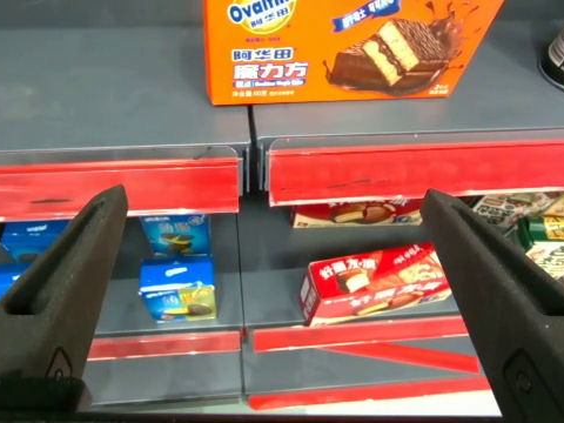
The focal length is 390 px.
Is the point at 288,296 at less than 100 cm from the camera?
yes
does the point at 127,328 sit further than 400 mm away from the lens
yes
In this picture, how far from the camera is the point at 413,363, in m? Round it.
About 0.97 m from the camera.
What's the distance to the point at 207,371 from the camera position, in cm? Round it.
It's about 89 cm away.
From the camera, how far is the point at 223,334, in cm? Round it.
Estimated at 60 cm.
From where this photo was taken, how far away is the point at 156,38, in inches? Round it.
13 in.
